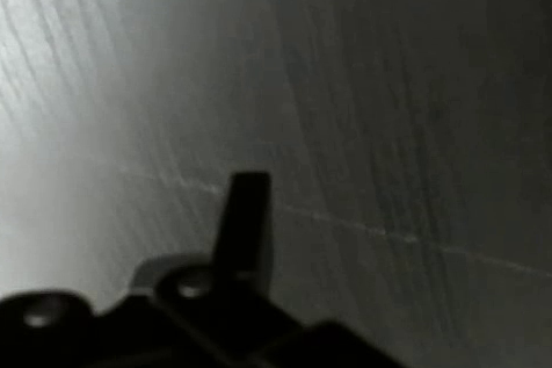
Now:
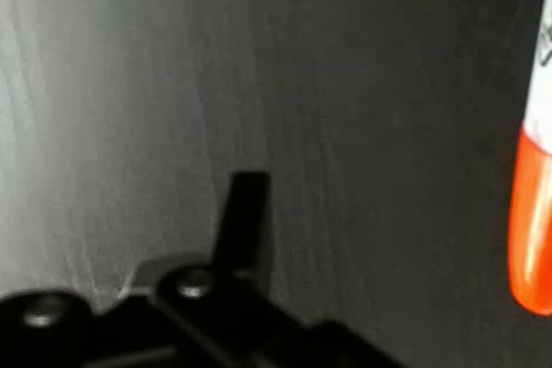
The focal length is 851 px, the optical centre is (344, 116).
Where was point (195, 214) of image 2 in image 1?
[273, 110]
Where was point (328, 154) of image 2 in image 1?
[406, 48]
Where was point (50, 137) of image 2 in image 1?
[121, 37]
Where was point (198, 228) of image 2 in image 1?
[277, 123]
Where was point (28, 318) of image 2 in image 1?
on the gripper
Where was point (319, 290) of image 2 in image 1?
[404, 183]
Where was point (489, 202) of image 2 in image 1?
out of view
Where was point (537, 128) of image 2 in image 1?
out of view
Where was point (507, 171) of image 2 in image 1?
out of view
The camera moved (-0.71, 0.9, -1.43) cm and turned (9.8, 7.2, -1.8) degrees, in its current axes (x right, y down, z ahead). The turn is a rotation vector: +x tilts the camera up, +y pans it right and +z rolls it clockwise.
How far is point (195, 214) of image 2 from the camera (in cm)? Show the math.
Match in image 1: (273, 110)
Lens distortion: small
Corrected for the turn = (273, 110) rotated by (-9.8, -7.2, 1.8) degrees = (160, 254)
Parallax in y = 254 - 214 = 40 px
Pixels from centre = 254 - 116 = 138 px
Depth = (focal length * move down - pixels from centre * move ahead) / parallax = (851 * 0.9 - 138 * (-1.43)) / 40 = (765.9 - (-197.34)) / 40 = 963.24 / 40 = 24.1 cm
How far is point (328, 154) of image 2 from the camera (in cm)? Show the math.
Match in image 1: (406, 48)
Lens distortion: small
Corrected for the turn = (406, 48) rotated by (-9.8, -7.2, 1.8) degrees = (298, 194)
Parallax in y = 194 - 154 = 40 px
Pixels from centre = 194 - 116 = 78 px
Depth = (focal length * move down - pixels from centre * move ahead) / parallax = (851 * 0.9 - 78 * (-1.43)) / 40 = (765.9 - (-111.54)) / 40 = 877.44 / 40 = 21.9 cm
